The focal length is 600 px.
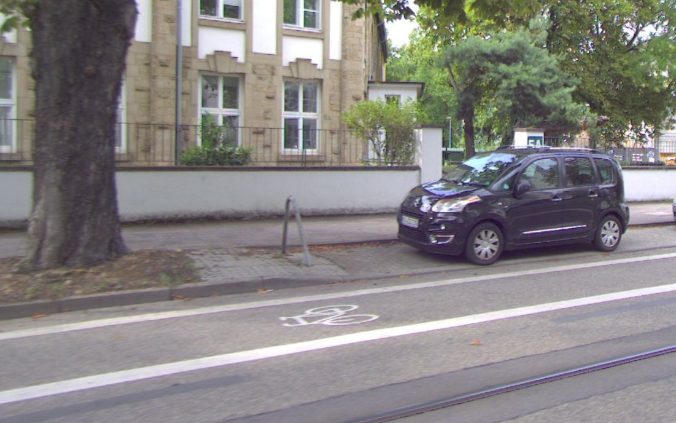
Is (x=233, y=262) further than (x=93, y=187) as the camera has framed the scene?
Yes

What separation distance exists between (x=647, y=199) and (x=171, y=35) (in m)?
13.8

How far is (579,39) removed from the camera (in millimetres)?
28889

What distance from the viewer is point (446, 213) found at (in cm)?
822

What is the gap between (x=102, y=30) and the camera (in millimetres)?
7169

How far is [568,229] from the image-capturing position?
360 inches

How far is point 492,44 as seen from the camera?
20.8 m

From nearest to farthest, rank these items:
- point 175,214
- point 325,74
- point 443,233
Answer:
point 443,233 < point 175,214 < point 325,74

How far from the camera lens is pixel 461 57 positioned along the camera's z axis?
21253 millimetres

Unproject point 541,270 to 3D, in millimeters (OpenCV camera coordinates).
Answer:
(2644, 749, 7663)

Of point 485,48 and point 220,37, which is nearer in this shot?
point 220,37

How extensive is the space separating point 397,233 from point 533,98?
13310 millimetres

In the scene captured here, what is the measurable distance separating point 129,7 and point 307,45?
38.7ft

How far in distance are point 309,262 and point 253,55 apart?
1143cm

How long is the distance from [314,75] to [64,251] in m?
12.9

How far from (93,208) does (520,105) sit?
16.0 meters

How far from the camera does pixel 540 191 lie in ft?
28.8

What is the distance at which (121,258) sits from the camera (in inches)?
297

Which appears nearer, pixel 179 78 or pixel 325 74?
pixel 179 78

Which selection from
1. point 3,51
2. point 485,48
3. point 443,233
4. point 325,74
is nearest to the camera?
point 443,233

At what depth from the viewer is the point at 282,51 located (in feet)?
60.7

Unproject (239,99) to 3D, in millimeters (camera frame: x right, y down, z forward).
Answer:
(-2814, -3182, 18251)

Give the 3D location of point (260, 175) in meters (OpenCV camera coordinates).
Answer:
(-1.49, -0.69, 12.33)
